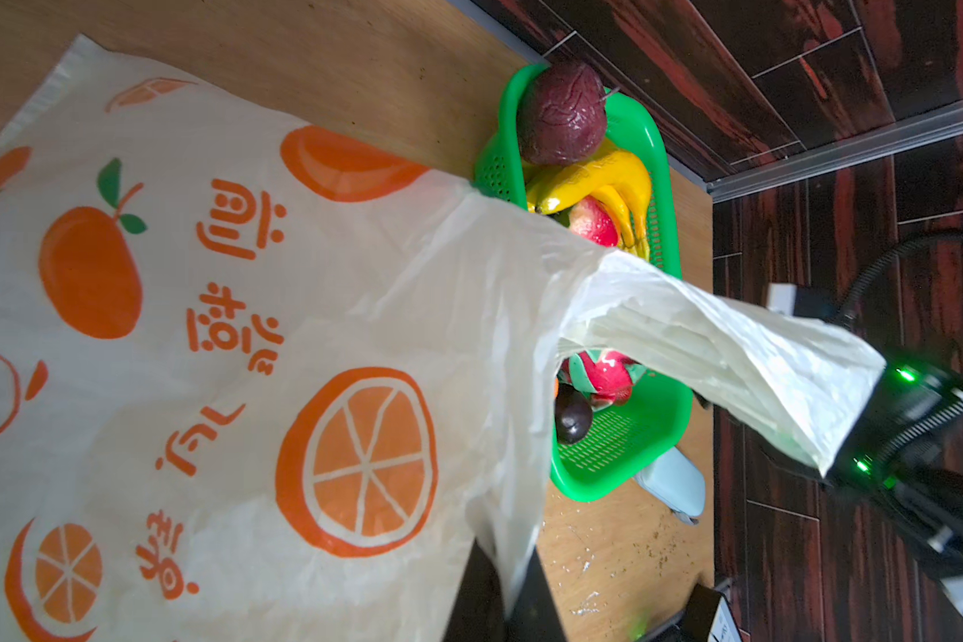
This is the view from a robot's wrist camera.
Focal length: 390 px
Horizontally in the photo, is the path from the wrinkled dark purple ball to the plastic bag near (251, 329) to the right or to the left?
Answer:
left
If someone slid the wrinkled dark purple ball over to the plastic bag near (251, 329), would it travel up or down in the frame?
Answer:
down
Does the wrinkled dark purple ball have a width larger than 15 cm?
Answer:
no
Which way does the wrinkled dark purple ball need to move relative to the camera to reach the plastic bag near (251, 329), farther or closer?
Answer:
closer
